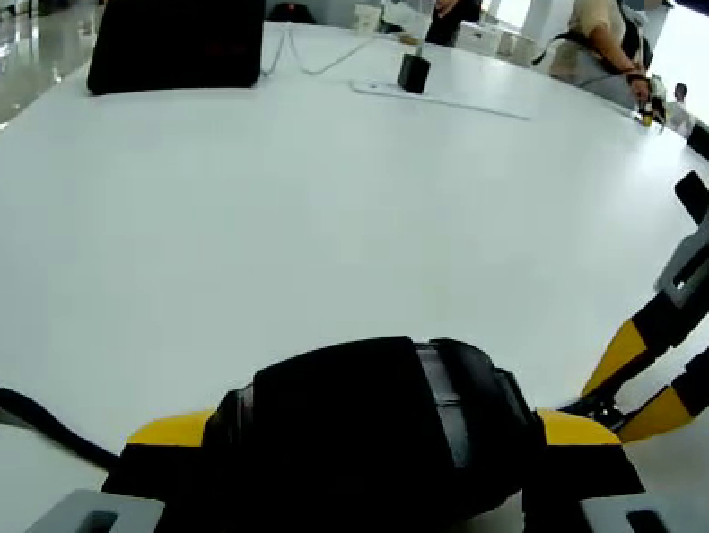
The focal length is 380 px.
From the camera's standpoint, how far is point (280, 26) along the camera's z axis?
0.837m

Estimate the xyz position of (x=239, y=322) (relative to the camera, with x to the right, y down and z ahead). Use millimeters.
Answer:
(-59, 29, 187)

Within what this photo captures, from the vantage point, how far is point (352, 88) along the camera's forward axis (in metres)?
0.494

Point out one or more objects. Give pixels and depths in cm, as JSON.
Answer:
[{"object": "case", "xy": [368, 458], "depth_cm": 6.7}, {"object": "table", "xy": [304, 200], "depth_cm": 27.3}]

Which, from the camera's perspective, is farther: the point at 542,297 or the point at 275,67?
the point at 275,67

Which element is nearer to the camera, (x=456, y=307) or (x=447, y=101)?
(x=456, y=307)

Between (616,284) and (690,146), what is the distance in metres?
1.805

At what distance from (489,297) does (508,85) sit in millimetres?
770

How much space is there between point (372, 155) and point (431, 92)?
29.5cm

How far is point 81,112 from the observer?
333mm

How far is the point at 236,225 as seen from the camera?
0.241 metres

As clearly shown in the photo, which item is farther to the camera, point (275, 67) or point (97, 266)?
point (275, 67)

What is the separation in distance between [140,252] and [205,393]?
0.104 m

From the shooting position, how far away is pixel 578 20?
42.87 inches

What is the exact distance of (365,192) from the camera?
0.294 meters

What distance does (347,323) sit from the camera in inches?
7.82

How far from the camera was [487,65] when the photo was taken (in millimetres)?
944

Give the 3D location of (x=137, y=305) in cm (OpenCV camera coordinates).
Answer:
(-11.7, 2.3, 17.9)
